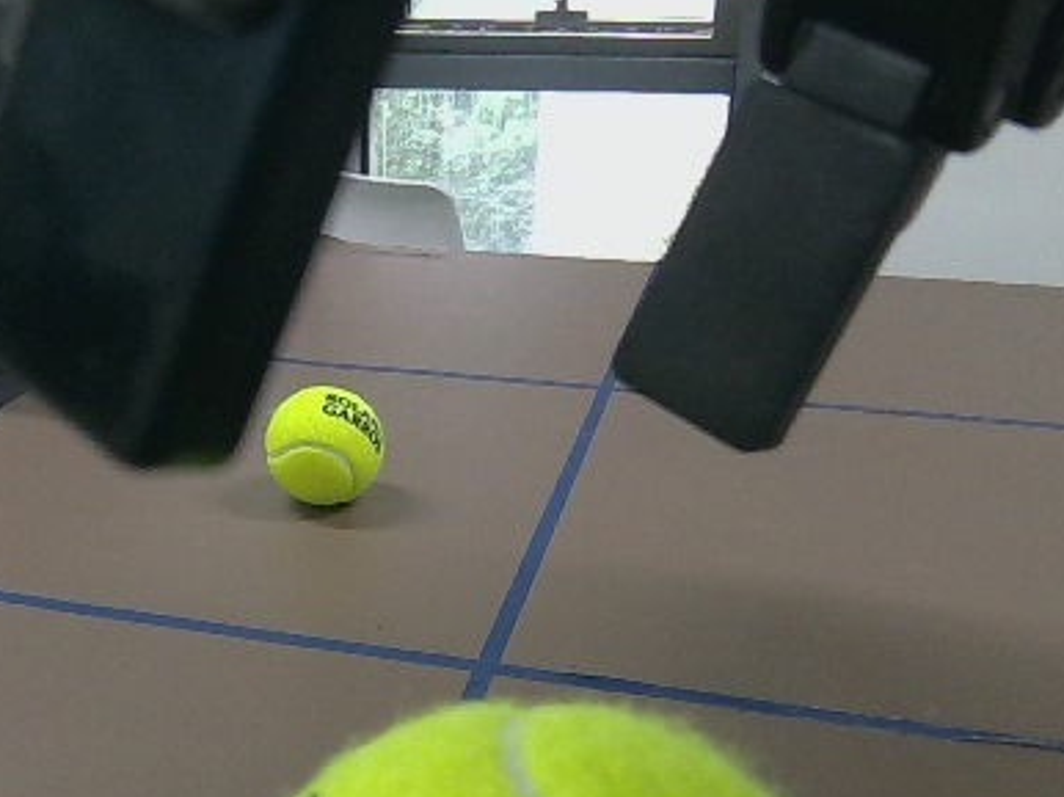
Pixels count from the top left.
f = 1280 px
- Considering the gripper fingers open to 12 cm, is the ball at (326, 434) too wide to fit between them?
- no
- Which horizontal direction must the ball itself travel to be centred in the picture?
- right
